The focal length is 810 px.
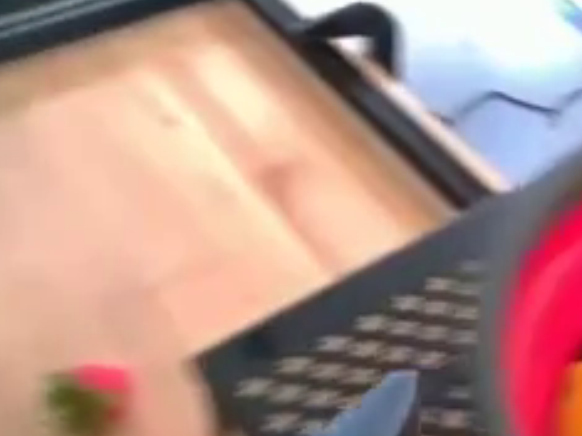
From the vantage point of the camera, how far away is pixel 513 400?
19.3 centimetres

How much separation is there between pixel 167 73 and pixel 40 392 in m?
0.266

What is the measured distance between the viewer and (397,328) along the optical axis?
0.291 meters

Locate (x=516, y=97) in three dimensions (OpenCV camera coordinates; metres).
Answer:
(0.552, -0.295, 1.913)

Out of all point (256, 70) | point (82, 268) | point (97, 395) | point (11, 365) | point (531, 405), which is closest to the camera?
point (531, 405)

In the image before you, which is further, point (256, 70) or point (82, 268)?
point (256, 70)

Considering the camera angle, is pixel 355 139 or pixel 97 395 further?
pixel 355 139

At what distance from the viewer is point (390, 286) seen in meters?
0.305

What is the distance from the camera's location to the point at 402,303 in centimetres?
29.9

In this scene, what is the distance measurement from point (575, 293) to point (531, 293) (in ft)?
0.084

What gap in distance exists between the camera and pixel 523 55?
2.029 meters

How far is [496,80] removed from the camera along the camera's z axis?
1961 millimetres

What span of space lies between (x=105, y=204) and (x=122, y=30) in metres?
0.181

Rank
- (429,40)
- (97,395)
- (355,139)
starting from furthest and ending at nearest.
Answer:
1. (429,40)
2. (355,139)
3. (97,395)

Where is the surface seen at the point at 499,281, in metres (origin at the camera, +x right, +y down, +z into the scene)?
(0.054, 0.016, 0.203)

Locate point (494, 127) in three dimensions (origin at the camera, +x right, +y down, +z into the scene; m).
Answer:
(0.476, -0.212, 1.835)

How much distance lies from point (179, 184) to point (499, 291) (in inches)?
14.23

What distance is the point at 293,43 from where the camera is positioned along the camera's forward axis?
0.621 meters

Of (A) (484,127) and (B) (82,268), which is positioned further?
(A) (484,127)

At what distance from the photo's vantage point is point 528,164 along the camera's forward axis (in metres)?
1.740

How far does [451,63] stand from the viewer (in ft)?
6.612

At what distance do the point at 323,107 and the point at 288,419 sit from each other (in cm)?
34.9

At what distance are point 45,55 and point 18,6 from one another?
0.054 metres
